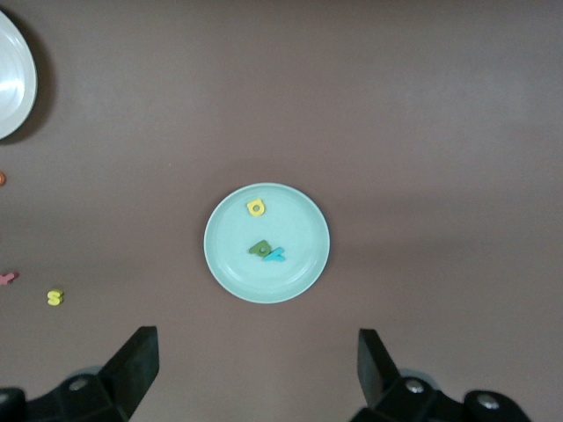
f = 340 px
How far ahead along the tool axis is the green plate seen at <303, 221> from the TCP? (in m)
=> The gripper's remaining advance to be level with the green plate seen at <303, 221> is 0.390 m.
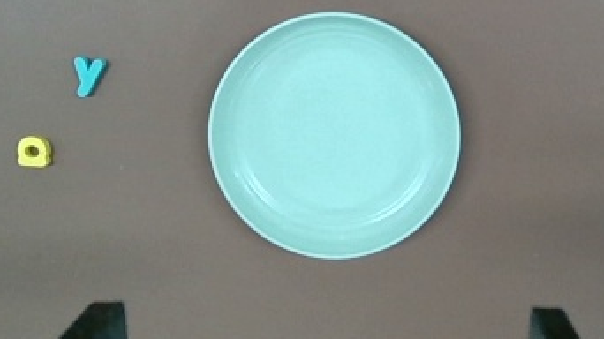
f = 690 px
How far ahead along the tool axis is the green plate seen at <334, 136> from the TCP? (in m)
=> The gripper's remaining advance to be level with the green plate seen at <334, 136> is 0.394 m.
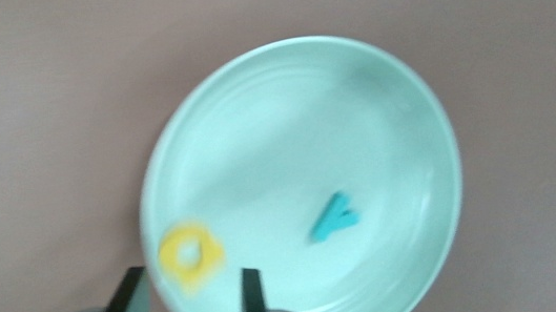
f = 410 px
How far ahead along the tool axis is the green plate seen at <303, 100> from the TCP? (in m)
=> The gripper's remaining advance to be level with the green plate seen at <303, 100> is 0.095 m.
